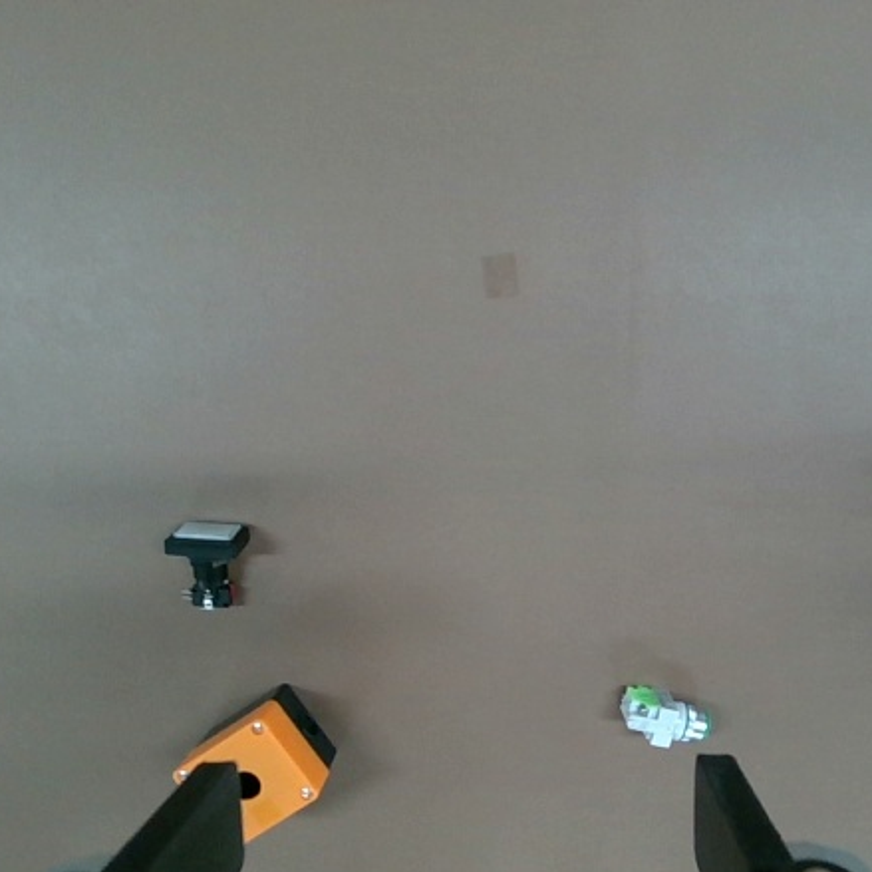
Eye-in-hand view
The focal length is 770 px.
In the gripper's forward direction, the gap from the tips to the orange block at (273, 739) measures 13.8 inches.
The horizontal offset in the image from the tool tip to the orange block at (273, 739) is 6.3 inches to the left.
